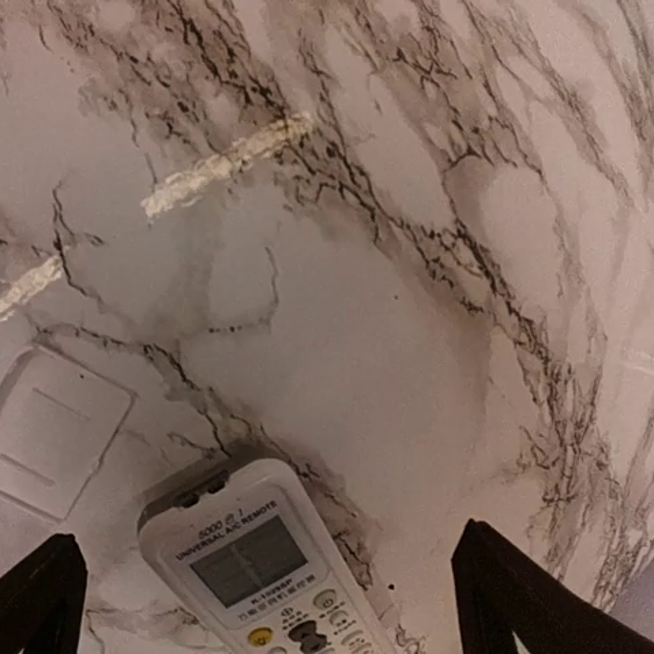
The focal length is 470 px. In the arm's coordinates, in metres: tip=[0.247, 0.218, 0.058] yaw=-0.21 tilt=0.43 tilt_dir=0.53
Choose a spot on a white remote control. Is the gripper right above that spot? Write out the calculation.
White remote control: pixel (239, 544)
Where the gripper would land: (236, 499)
Error right in the image ≈ 0.001 m
Error up in the image ≈ -0.015 m
Image right, in the arm's axes = (cos(yaw), sin(yaw)) = (cos(-0.21), sin(-0.21)) = (0.978, -0.208)
Image up, in the arm's axes = (-sin(yaw), cos(yaw)) = (0.208, 0.978)
Move = error right × image right + error up × image up = 0.001 × (0.978, -0.208) + (-0.015) × (0.208, 0.978) = (-0.002, -0.015) m
Target = tip + move = (0.247, 0.218) + (-0.002, -0.015) = (0.245, 0.203) m
Length of the move = √((-0.002)² + (-0.015)²) = 0.015 m
Lined up (within 0.02 m)? 0.015 < 0.02, so yes
